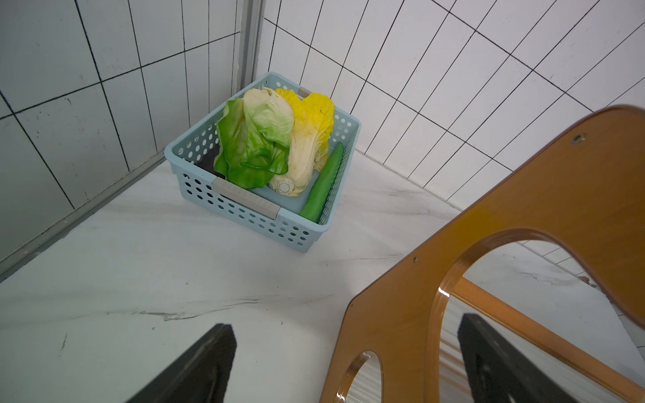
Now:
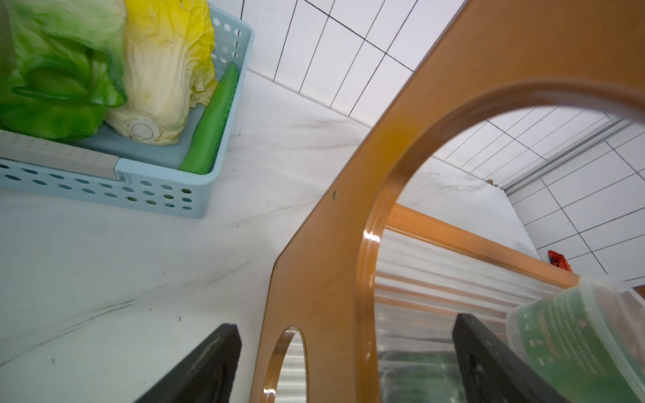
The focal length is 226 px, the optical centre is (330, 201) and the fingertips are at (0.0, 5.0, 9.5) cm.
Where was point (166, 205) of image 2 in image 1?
[288, 239]
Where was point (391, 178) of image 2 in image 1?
[460, 260]
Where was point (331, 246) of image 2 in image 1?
[407, 295]
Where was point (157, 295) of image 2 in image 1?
[271, 301]
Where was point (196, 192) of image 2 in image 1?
[311, 234]
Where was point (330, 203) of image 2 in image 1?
[409, 264]
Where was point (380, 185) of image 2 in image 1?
[448, 260]
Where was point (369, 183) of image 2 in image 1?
[443, 259]
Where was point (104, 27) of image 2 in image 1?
[285, 130]
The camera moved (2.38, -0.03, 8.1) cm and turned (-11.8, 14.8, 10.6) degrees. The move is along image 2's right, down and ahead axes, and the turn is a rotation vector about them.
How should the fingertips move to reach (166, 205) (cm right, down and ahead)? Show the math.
Same point in image 1: (288, 239)
Lens distortion: small
With the camera's turn undone = (288, 239) rotated by (11.8, -14.8, -10.6) degrees = (229, 206)
Parallax in x = 229 - 166 = 63 px
Pixels from centre = 229 - 330 = -101 px
Depth = (focal length × move right - pixels from centre × move ahead) / parallax = (226 × 2.38 - (-101) × 8.1) / 63 = (537.88 - (-818.1)) / 63 = 1355.98 / 63 = 21.5 cm
Right of the camera = (x - centre x) × depth / focal length = (166 - 330) × 21.5 / 226 = -15.6 cm
Down from the camera = (y - centre y) × depth / focal length = (205 - 201) × 21.5 / 226 = 0.4 cm
From the fingertips = (right, down, depth) - fingertips = (-15.6, 0.4, 21.5) - (0.0, 5.0, 9.5) = (-15.6, -4.6, 12.0) cm
Between the fingers? no
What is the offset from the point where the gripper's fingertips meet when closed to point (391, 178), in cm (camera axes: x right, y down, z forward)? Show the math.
Same point in image 1: (460, 260)
Lens distortion: small, but non-square pixels can throw off triangulation
Estimated depth ≈ 9.9 cm
Right of the camera = (x - centre x) × depth / focal length = (391 - 330) × 9.9 / 226 = 2.7 cm
Down from the camera = (y - centre y) × depth / focal length = (178 - 201) × 9.9 / 226 = -1.0 cm
From the fingertips = (right, down, depth) - fingertips = (2.7, -1.0, 9.9) - (0.0, 5.0, 9.5) = (2.7, -6.0, 0.4) cm
Between the fingers? no
